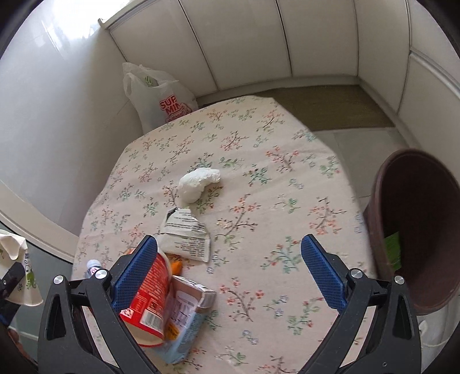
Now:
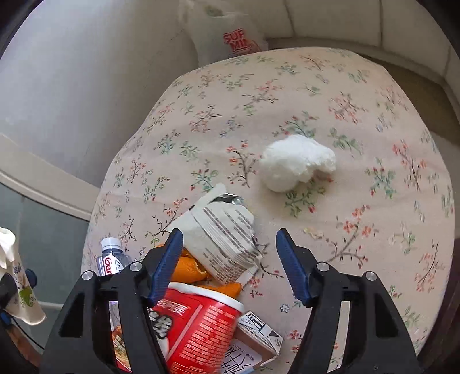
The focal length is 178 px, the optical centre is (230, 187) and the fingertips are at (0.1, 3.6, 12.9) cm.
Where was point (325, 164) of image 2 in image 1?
[212, 178]
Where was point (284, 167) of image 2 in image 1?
[187, 185]
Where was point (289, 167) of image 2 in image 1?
[189, 184]
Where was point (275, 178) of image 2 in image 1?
[185, 193]
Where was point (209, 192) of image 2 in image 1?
[155, 215]
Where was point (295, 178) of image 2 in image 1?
[194, 190]
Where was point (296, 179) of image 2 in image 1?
[196, 191]
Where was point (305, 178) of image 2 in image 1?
[200, 188]
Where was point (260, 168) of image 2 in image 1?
[179, 192]
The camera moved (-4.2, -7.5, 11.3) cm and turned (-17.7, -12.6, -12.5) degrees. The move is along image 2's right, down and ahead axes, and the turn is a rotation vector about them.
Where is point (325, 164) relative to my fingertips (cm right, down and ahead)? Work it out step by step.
Same point in image 1: (212, 178)
Lens distortion: too large to triangulate
Estimated depth ≈ 14.5 cm
Right of the camera ≈ 8.7 cm
Down from the camera ≈ -2.1 cm
Offset = (right, down, depth) - fingertips = (8.7, -2.1, 14.5) - (0.1, 3.6, 12.9) = (8.6, -5.7, 1.6) cm
Between the fingers? no
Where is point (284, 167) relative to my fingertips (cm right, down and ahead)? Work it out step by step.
Same point in image 1: (187, 185)
Lens distortion: small
Corrected for the turn = (187, 185) rotated by (17.7, 12.6, 12.5) degrees = (233, 124)
Parallax in x = 233 - 284 = -51 px
Pixels from centre = 233 - 230 = 3 px
Depth = (focal length · move right - pixels from centre · move ahead) / parallax = (178 · (-4.2) - 3 · 11.3) / (-51) = (-747.6 - 33.9) / (-51) = -781.5 / (-51) = 15.3 cm
Right of the camera ≈ 4.9 cm
Down from the camera ≈ -1.8 cm
Offset = (right, down, depth) - fingertips = (4.9, -1.8, 15.3) - (0.1, 3.6, 12.9) = (4.8, -5.4, 2.4) cm
Between the fingers? no
